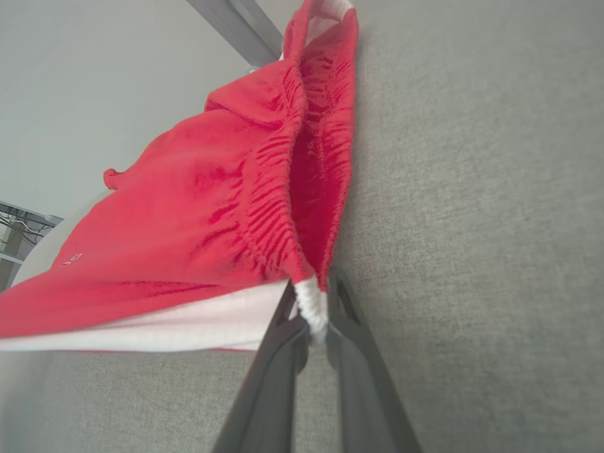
From the camera, how far is the point at column 207, row 211 (cm)?
About 16.3 centimetres

Estimate how far from the lens the point at column 194, row 53 is. I need it in cm.
About 50.5 centimetres

camera to the point at column 601, row 177 distance pls
I need it in cm.
About 8.4 centimetres

What is the depth value of the point at column 148, row 85 (cm)?
About 56.5 centimetres

I'd like the distance from the camera to the point at column 210, row 182. I need it in cm.
About 17.4 centimetres

